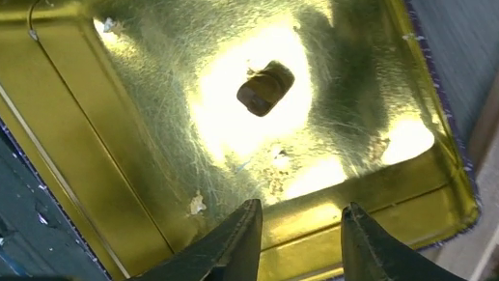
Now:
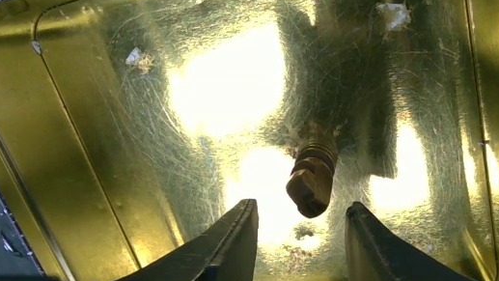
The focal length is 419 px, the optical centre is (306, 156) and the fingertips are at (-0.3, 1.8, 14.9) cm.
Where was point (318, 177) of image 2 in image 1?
[261, 84]
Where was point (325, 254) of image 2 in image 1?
[299, 170]
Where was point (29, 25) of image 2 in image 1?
[26, 16]
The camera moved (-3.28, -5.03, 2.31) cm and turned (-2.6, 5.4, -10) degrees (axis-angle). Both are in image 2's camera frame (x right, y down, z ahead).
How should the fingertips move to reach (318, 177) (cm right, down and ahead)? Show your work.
In image 1: (261, 84)
Lens distortion: small
Without the rotation = (261, 84) rotated by (2.6, -5.4, 10) degrees = (235, 53)
Parallax in y = 53 − 177 = -124 px
Pixels from centre = 53 − 156 = -103 px
Depth = (focal length × move down − pixels from centre × move ahead) / parallax = (419 × (-5.03) − (-103) × 2.31) / (-124) = (-2107.57 − (-237.93)) / (-124) = -1869.64 / (-124) = 15.1 cm
Right of the camera = (x − centre x) × depth / focal length = (318 − 306) × 15.1 / 419 = 0.4 cm
Down from the camera = (y − centre y) × depth / focal length = (177 − 156) × 15.1 / 419 = 0.8 cm
Offset = (right, down, depth) − fingertips = (0.4, 0.8, 15.1) − (-0.3, 1.8, 14.9) = (0.7, -1.0, 0.2) cm
Would the fingertips close on that exact spot? maybe
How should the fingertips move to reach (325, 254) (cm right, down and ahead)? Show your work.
In image 1: (299, 170)
Lens distortion: small
Without the rotation = (299, 170) rotated by (2.6, -5.4, 10) degrees = (259, 146)
Parallax in y = 146 − 254 = -108 px
Pixels from centre = 146 − 156 = -10 px
Depth = (focal length × move down − pixels from centre × move ahead) / parallax = (419 × (-5.03) − (-10) × 2.31) / (-108) = (-2107.57 − (-23.1)) / (-108) = -2084.47 / (-108) = 19.3 cm
Right of the camera = (x − centre x) × depth / focal length = (325 − 306) × 19.3 / 419 = 0.9 cm
Down from the camera = (y − centre y) × depth / focal length = (254 − 156) × 19.3 / 419 = 4.5 cm
Offset = (right, down, depth) − fingertips = (0.9, 4.5, 19.3) − (-0.3, 1.8, 14.9) = (1.2, 2.7, 4.4) cm
Would the fingertips close on that exact spot? no
